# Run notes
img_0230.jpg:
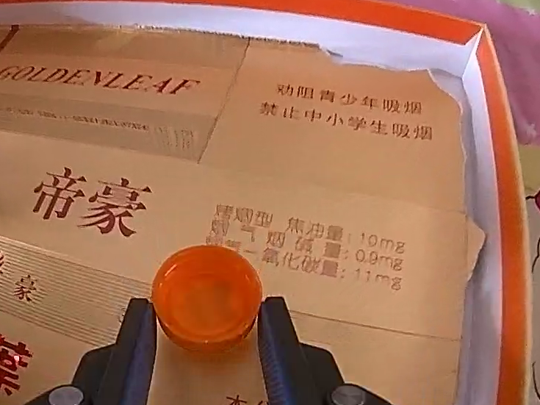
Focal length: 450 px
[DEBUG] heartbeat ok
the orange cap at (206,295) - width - 3.0 centimeters.
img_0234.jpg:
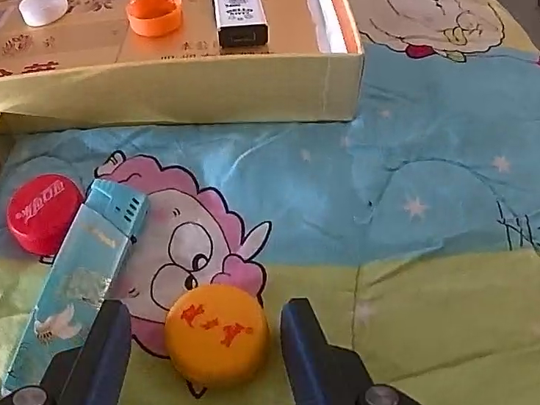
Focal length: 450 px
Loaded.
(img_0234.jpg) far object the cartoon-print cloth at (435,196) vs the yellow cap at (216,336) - The cartoon-print cloth.
